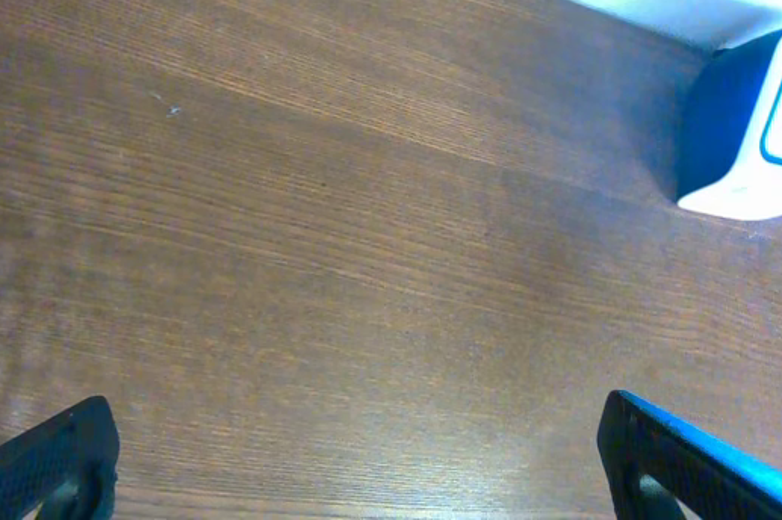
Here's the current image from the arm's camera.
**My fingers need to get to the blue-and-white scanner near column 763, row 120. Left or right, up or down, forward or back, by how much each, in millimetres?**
About 270 mm right, 6 mm up and 261 mm forward.

